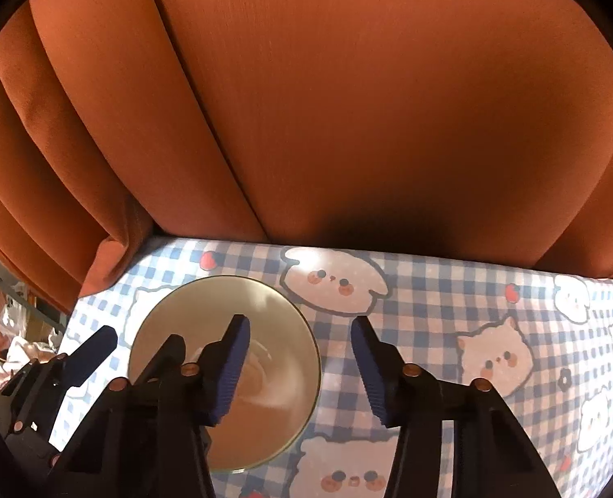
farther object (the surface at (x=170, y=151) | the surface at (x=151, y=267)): surface at (x=151, y=267)
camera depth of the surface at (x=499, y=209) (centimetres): 17.3
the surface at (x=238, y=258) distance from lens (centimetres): 25.6
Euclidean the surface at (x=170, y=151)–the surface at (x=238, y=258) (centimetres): 13.4
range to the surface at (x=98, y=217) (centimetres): 16.6
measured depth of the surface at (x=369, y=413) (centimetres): 16.0
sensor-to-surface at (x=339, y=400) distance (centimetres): 16.9
